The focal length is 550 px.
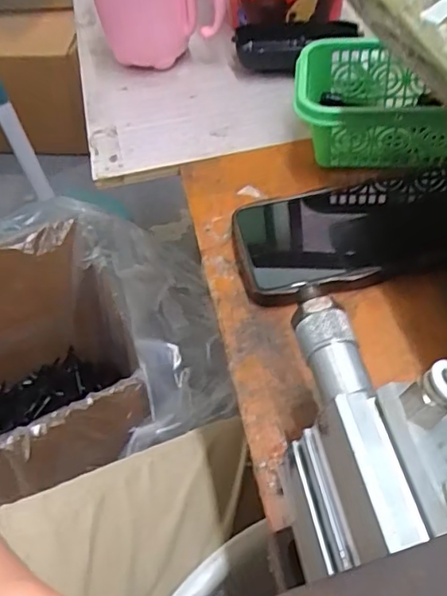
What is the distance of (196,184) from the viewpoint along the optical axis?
1.316ft

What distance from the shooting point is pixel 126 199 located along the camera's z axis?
1319 mm

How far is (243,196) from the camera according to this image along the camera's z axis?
0.38 m

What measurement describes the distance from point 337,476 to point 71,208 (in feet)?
2.23

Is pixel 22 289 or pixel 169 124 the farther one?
pixel 22 289

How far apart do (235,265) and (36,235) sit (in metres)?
0.50

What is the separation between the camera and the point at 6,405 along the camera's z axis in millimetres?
931

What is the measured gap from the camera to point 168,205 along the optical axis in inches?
52.70

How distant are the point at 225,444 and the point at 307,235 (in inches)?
7.20

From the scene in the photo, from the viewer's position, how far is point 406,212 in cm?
40.6

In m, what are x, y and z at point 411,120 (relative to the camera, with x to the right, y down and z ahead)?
(0.121, -0.115, 0.342)

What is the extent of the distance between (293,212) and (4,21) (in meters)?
1.27

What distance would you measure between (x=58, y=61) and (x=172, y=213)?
0.43 meters

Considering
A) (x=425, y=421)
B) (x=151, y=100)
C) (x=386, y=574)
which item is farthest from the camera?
(x=151, y=100)

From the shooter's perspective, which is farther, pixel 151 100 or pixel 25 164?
pixel 25 164

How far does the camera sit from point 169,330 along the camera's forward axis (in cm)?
55.4

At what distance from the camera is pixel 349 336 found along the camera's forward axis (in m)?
0.22

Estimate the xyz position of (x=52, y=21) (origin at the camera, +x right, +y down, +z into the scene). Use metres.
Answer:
(-0.381, -0.620, 1.257)

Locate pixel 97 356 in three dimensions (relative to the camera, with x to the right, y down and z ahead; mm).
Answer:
(-212, 99, 965)

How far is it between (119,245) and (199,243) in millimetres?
392

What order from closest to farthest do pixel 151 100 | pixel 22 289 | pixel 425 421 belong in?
pixel 425 421
pixel 151 100
pixel 22 289

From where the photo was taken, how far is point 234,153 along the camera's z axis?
421 mm

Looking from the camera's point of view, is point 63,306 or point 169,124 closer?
point 169,124
